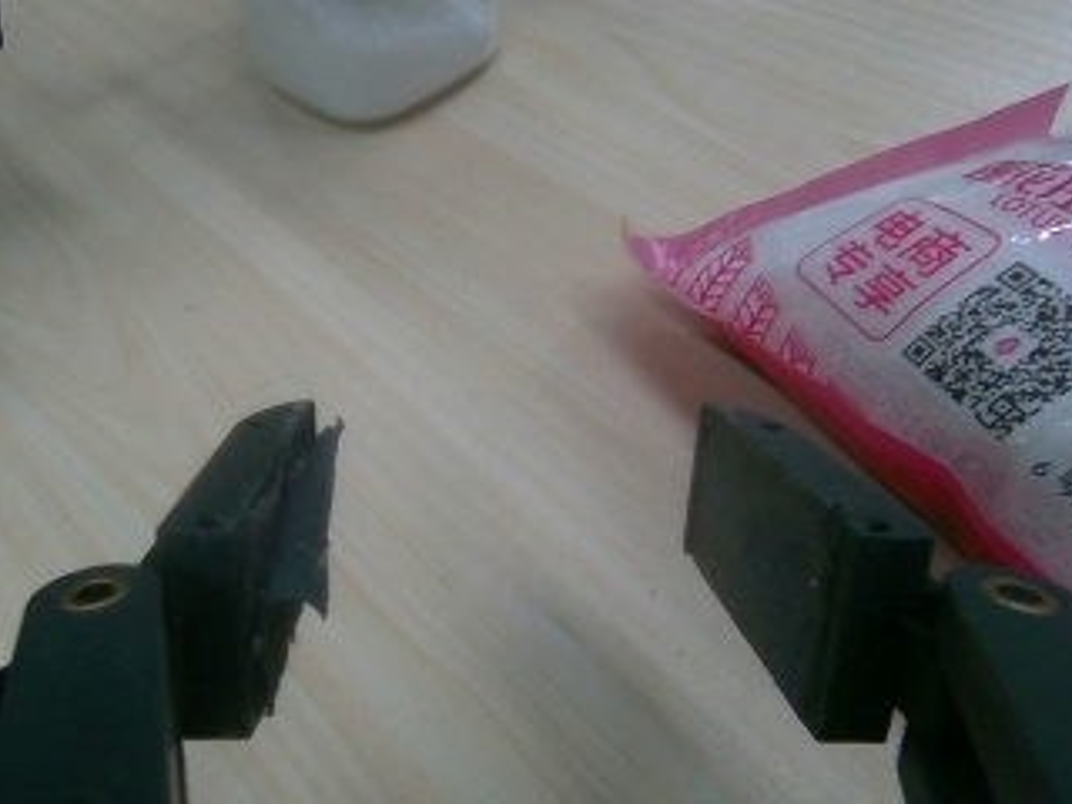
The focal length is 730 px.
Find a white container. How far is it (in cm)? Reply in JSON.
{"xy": [363, 58], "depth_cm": 21.7}
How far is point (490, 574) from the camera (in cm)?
14.6
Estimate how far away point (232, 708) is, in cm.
7.2
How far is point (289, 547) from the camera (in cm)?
8.3
